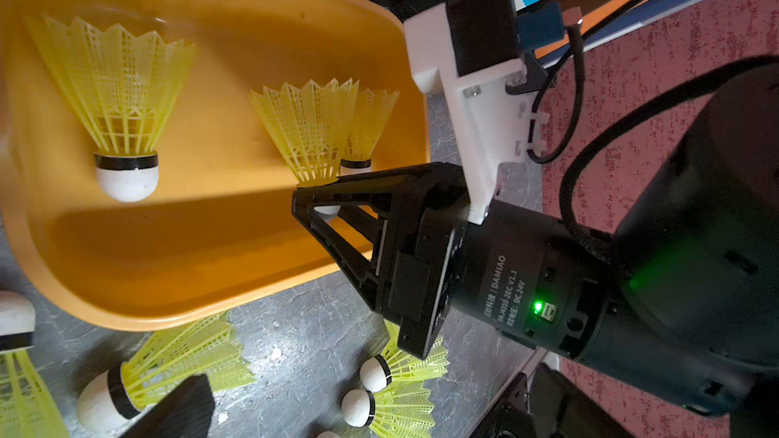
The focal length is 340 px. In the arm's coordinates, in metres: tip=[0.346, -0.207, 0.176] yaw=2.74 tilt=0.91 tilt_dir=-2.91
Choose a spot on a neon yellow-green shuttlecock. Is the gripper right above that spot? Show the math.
Neon yellow-green shuttlecock: pixel (199, 347)
Spot straight below the gripper: (229, 313)
Error right in the picture ≈ -0.006 m
Error up in the picture ≈ -0.018 m
Picture right, in the arm's axes = (cos(yaw), sin(yaw)) = (cos(2.74), sin(2.74)) = (-0.920, 0.391)
Picture up, in the arm's axes = (-sin(yaw), cos(yaw)) = (-0.391, -0.920)
Move = error right · picture right + error up · picture up = -0.006 · (-0.920, 0.391) + (-0.018) · (-0.391, -0.920) = (0.013, 0.014) m
Target = tip + move = (0.346, -0.207) + (0.013, 0.014) = (0.359, -0.193) m
Distance to move = √(0.013² + 0.014²) = 0.019 m
Lined up (within 0.02 m)? 0.019 < 0.02, so yes
